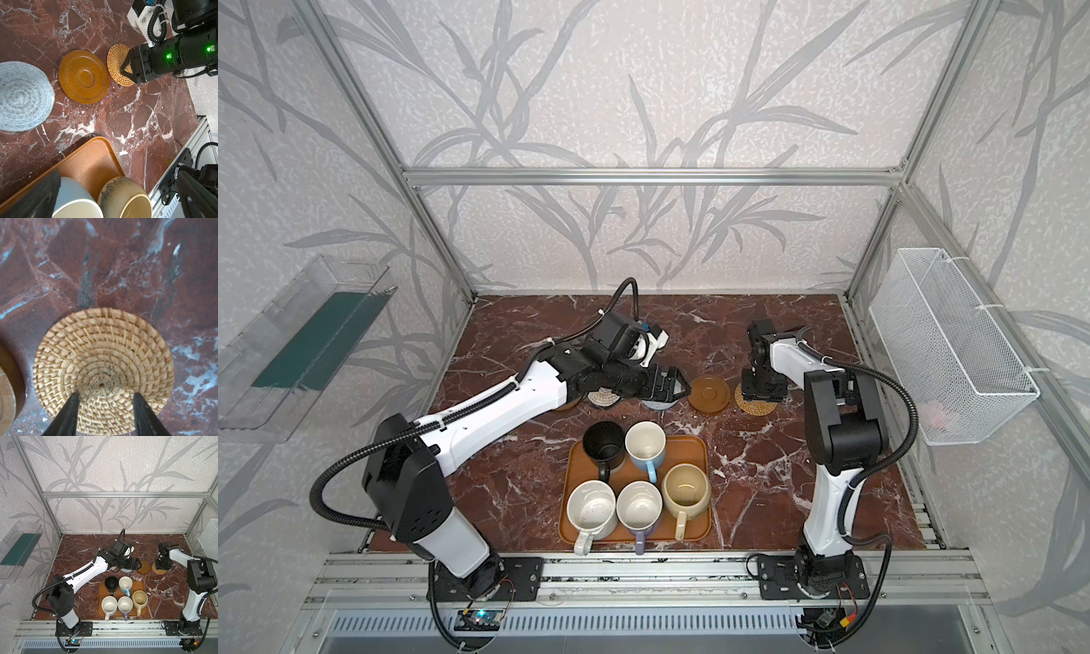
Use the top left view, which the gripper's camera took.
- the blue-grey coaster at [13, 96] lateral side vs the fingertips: left
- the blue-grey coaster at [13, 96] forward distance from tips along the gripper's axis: 12.7 cm
